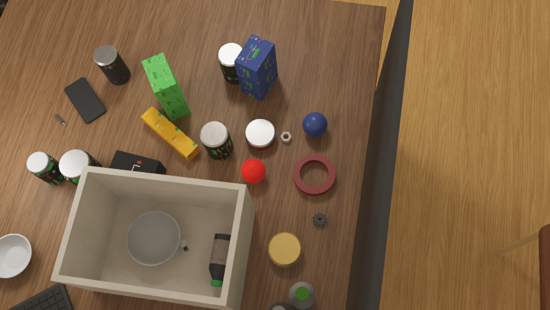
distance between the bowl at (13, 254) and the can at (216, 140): 2ft
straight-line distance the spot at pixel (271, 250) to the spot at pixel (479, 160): 5ft
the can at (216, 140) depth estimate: 4ft
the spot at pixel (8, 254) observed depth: 4ft
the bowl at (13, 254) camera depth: 4ft
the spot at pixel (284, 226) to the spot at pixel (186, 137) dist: 1ft
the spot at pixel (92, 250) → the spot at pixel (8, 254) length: 1ft
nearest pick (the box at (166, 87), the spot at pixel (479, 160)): the box at (166, 87)
